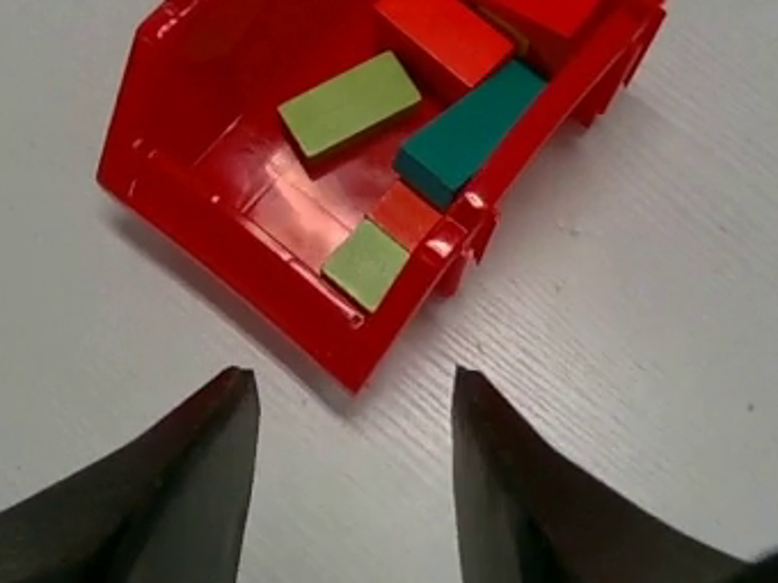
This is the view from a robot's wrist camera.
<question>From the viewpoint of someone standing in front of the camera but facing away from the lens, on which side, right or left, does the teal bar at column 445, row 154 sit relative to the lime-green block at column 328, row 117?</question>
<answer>right</answer>
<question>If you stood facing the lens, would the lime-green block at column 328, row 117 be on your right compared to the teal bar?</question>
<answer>yes</answer>
